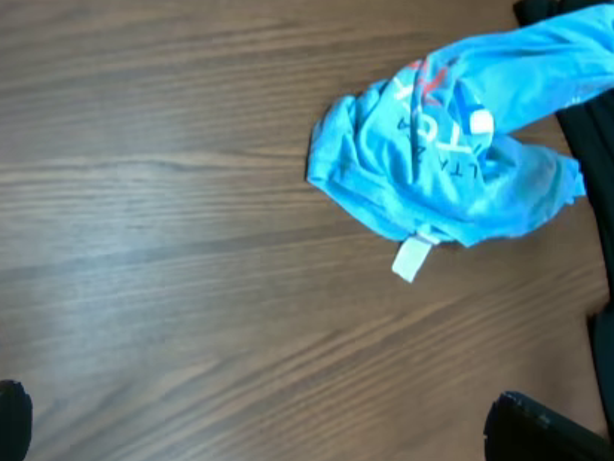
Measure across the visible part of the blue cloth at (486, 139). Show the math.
Real span ≈ 21.2 cm
Edges: (461, 40), (511, 236)
Apparent span = √((511 - 461)² + (236 - 40)²) = 202 px
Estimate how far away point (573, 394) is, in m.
0.53
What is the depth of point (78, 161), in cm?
34.8
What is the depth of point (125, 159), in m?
0.36
